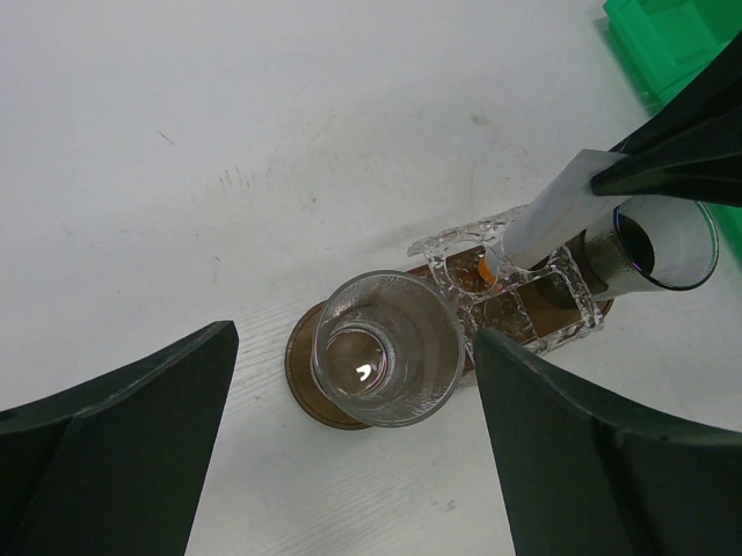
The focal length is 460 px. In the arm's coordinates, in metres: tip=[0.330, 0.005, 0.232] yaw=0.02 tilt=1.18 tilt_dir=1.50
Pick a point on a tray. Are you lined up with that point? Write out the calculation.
Tray: pixel (304, 374)
Spot straight below the gripper: (320, 366)
Error right in the picture ≈ -0.003 m
Error up in the picture ≈ 0.003 m
Picture right, in the arm's axes = (cos(yaw), sin(yaw)) = (cos(0.02), sin(0.02)) = (1.000, 0.020)
Picture up, in the arm's axes = (-sin(yaw), cos(yaw)) = (-0.020, 1.000)
Move = error right × picture right + error up × picture up = -0.003 × (1.000, 0.020) + 0.003 × (-0.020, 1.000) = (-0.003, 0.003) m
Goal = tip + move = (0.330, 0.005) + (-0.003, 0.003) = (0.327, 0.008) m
Distance to move = √((-0.003)² + 0.003²) = 0.004 m
Lined up (within 0.02 m)? 0.004 < 0.02, so yes
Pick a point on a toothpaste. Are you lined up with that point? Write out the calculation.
Toothpaste: pixel (554, 214)
Spot straight below the gripper: (320, 366)
Error right in the picture ≈ 0.121 m
Error up in the picture ≈ 0.082 m
Picture right, in the arm's axes = (cos(yaw), sin(yaw)) = (cos(0.02), sin(0.02)) = (1.000, 0.020)
Picture up, in the arm's axes = (-sin(yaw), cos(yaw)) = (-0.020, 1.000)
Move = error right × picture right + error up × picture up = 0.121 × (1.000, 0.020) + 0.082 × (-0.020, 1.000) = (0.119, 0.084) m
Goal = tip + move = (0.330, 0.005) + (0.119, 0.084) = (0.449, 0.089) m
Distance to move = √(0.119² + 0.084²) = 0.146 m
Lined up (within 0.02 m)? 0.146 ≥ 0.02, so no
